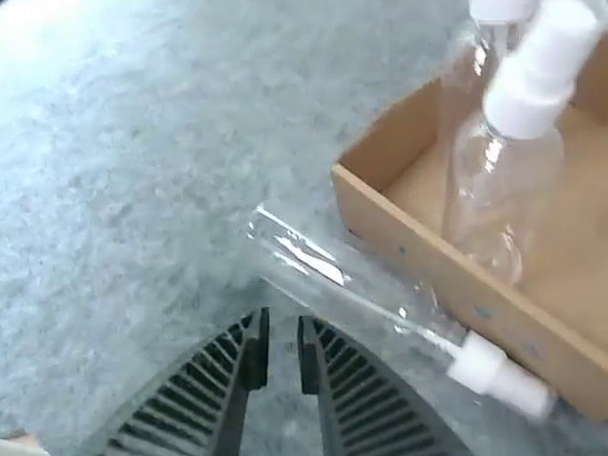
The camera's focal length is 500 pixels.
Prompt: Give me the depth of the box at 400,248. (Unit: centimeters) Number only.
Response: 24.5

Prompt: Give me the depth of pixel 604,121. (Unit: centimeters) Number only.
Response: 28.2

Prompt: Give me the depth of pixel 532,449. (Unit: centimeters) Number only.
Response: 21.1

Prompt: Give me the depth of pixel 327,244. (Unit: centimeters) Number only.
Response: 28.4

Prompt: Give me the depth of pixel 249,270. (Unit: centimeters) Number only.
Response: 28.5

